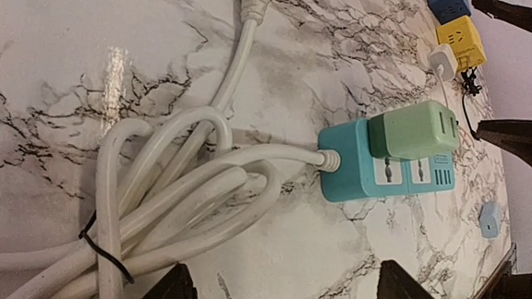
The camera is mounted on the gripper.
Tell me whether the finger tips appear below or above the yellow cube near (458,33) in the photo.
below
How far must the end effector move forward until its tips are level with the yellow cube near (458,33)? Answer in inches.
~14.2 inches
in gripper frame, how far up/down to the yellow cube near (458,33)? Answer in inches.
up: 1.3 inches
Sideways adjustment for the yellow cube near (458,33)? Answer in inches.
right: 10.3 inches
